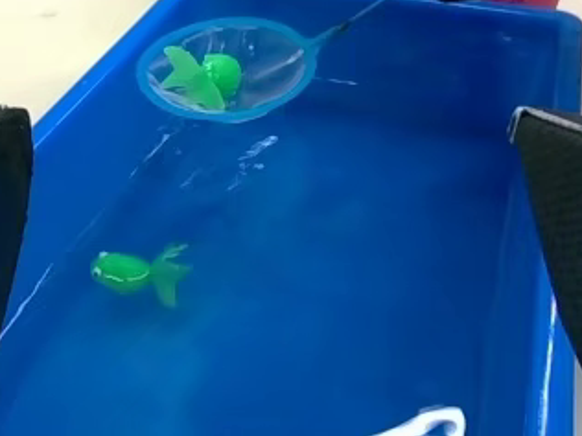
Of the spot at pixel (450, 354) and the spot at pixel (562, 186), the one in front from the camera's view is the spot at pixel (562, 186).
In camera coordinates, the spot at pixel (249, 94) has a depth of 30.6 cm.
Measured from the camera, the spot at pixel (251, 300) is 27.8 cm away.
The picture puts the spot at pixel (153, 370) at a depth of 25.1 cm.
The depth at the spot at pixel (308, 295) is 28.1 cm.
Looking through the camera, the spot at pixel (433, 278) is about 28.8 cm away.
